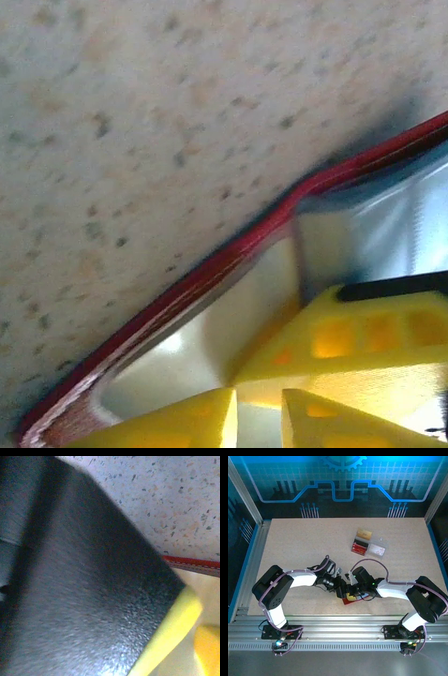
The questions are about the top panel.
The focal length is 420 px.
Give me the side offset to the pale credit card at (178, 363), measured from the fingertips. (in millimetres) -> Should be 19 millimetres to the left.
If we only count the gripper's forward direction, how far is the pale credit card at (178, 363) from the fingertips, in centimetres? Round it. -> Approx. 1 centimetre.
